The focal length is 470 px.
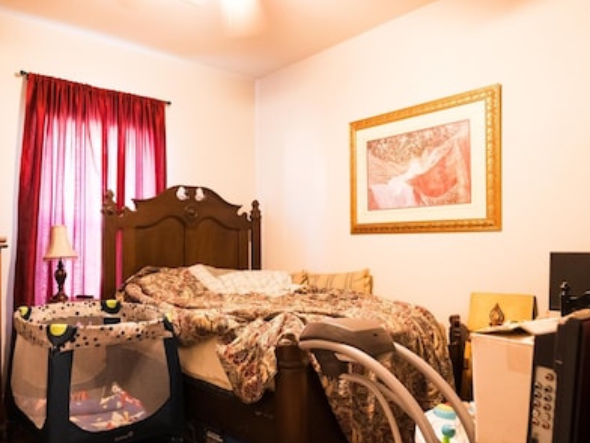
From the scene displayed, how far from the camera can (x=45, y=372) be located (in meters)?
2.04

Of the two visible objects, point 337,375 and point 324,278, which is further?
point 324,278

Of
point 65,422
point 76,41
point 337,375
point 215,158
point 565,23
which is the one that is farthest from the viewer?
point 215,158

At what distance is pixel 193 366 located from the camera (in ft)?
7.93

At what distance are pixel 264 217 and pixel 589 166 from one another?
2571 mm

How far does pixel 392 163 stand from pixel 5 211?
2781mm

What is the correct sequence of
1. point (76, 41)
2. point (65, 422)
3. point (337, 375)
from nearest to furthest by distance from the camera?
1. point (337, 375)
2. point (65, 422)
3. point (76, 41)

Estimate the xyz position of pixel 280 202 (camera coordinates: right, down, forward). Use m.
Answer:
(-0.15, -0.17, 4.44)

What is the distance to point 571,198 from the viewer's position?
2872 mm

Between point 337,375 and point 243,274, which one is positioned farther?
point 243,274

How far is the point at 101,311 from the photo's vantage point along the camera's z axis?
277 cm

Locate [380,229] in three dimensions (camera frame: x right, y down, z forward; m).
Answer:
(0.62, 0.07, 3.70)

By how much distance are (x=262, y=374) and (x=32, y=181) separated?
2260mm

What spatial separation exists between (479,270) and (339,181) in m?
1.31

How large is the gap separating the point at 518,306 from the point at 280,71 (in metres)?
2.86

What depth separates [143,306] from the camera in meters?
2.63

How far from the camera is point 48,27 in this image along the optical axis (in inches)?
132

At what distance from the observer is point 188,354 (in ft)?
8.03

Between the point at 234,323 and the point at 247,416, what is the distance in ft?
1.42

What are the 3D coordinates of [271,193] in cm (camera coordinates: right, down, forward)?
(-24, -26, 452)

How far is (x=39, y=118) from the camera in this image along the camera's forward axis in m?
3.17

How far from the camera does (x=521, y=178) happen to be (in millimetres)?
3056

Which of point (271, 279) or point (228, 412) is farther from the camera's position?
point (271, 279)
